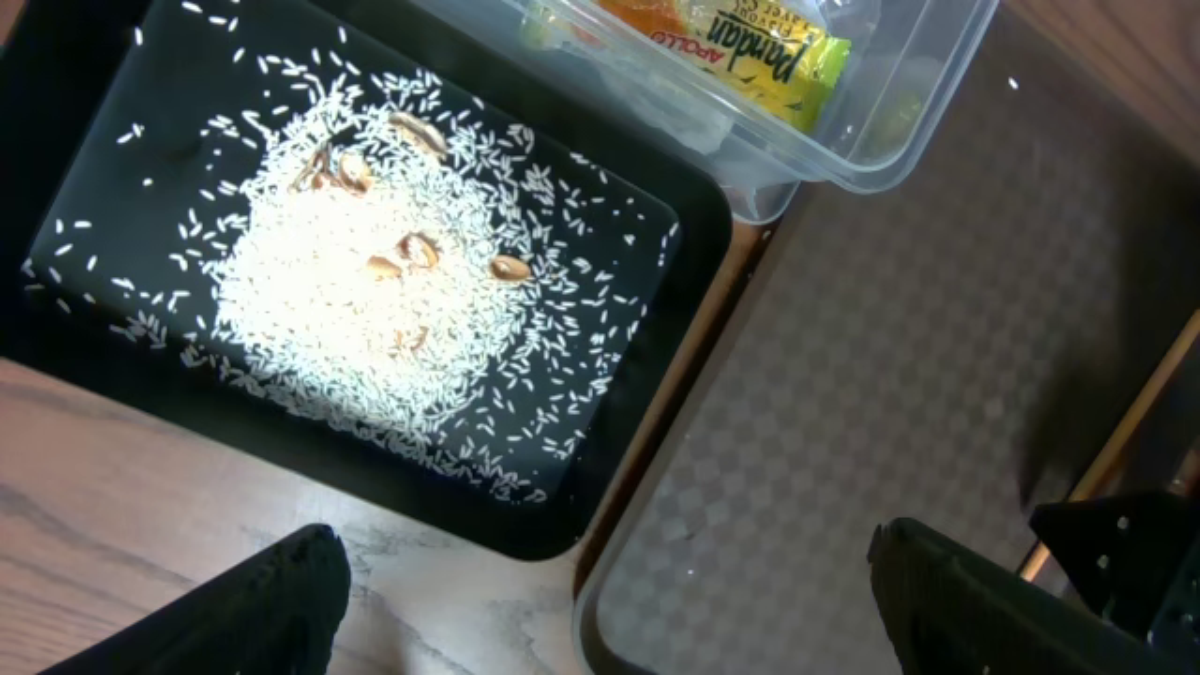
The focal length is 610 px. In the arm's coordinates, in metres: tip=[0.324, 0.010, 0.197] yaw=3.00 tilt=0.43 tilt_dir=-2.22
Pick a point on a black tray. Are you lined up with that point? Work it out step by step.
Black tray: pixel (64, 55)
Where the gripper would land: (509, 375)
Offset right in the image ≈ -0.170 m
Offset up in the image ≈ 0.129 m
Image right, in the arm's axes = (cos(yaw), sin(yaw)) = (cos(3.00), sin(3.00)) = (-0.990, 0.141)
Image up, in the arm's axes = (-sin(yaw), cos(yaw)) = (-0.141, -0.990)
Move = offset right · image right + offset up · image up = -0.170 · (-0.990, 0.141) + 0.129 · (-0.141, -0.990) = (0.150, -0.152) m
Target = tip + move = (0.324, 0.010) + (0.150, -0.152) = (0.474, -0.142) m
Length of the move = √(0.150² + (-0.152)²) = 0.214 m
Lined up (within 0.02 m)? 0.214 ≥ 0.02, so no
